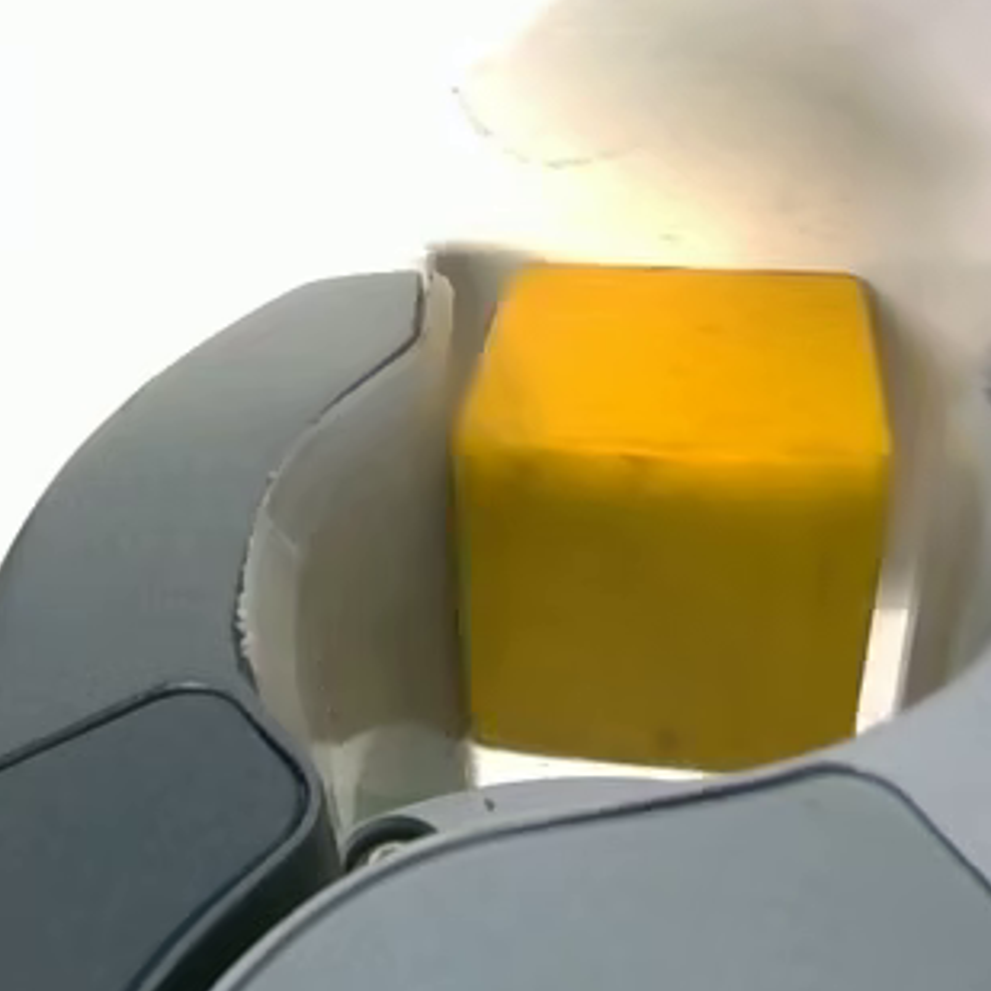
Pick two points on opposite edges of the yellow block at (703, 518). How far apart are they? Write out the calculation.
Real size ≈ 4.0 cm
Edge pixels: (454, 509), (886, 526)
Apparent size = √((886 - 454)² + (526 - 509)²) = 432 px
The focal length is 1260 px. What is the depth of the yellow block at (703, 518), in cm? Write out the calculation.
Depth = focal length · real size / apparent size = 1260 · 4.0 / 432 = 11.7 cm
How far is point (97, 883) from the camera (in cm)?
6.5
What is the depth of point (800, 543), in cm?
11.4
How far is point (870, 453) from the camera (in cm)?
11.3
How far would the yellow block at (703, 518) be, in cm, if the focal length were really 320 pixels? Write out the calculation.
Depth = focal length · real size / apparent size = 320 · 4.0 / 432 = 3.0 cm
